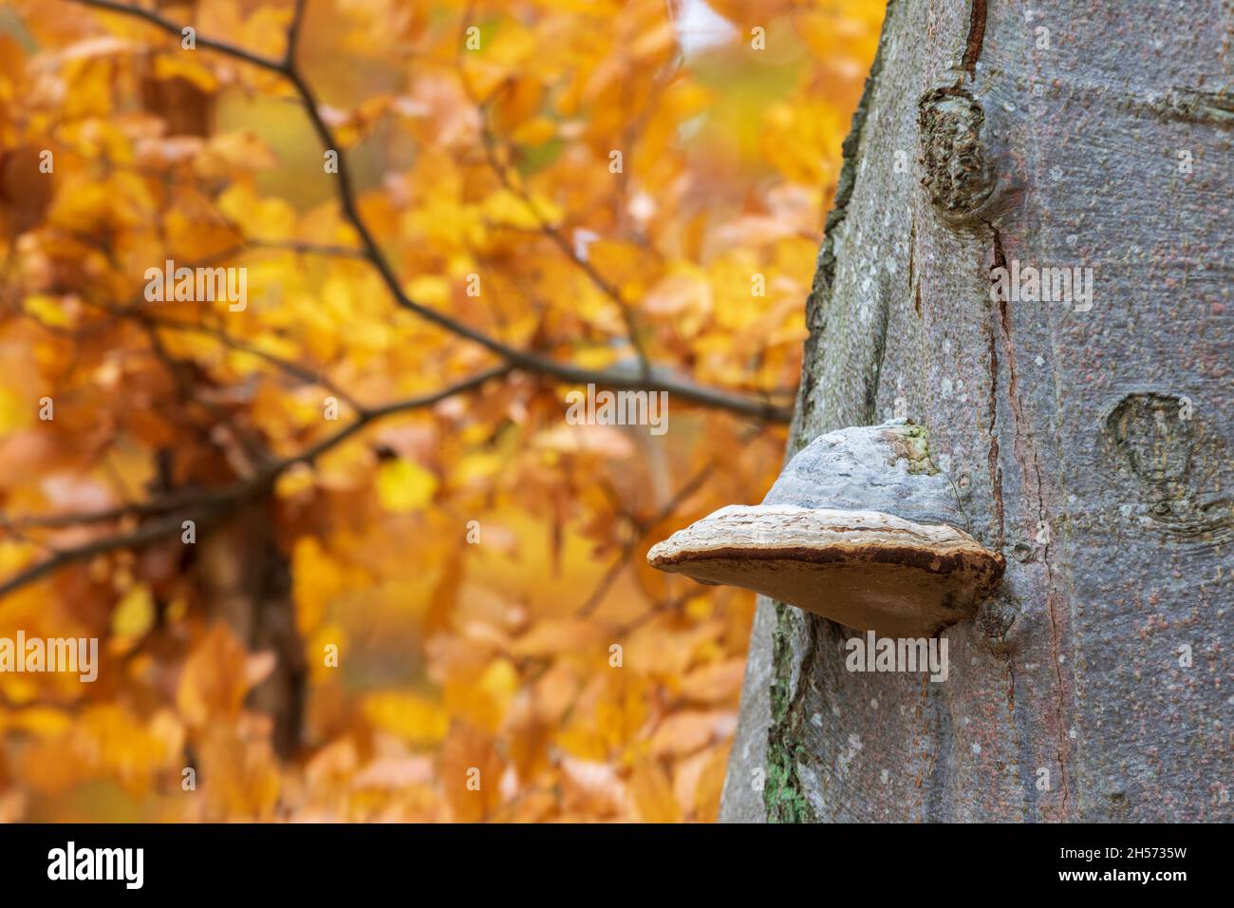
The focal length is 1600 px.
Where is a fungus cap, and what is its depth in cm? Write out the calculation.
Pixel: (839, 563)
Opposite edges: (657, 543), (998, 583)
Apparent span = √((998 - 657)² + (583 - 543)²) = 343 px
True span ≈ 18.0 cm
Depth = focal length · true span / apparent span = 1600 · 18.0 / 343 = 84.0 cm
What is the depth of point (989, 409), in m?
0.86
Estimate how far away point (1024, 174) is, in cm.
84.6
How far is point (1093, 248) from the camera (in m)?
0.84
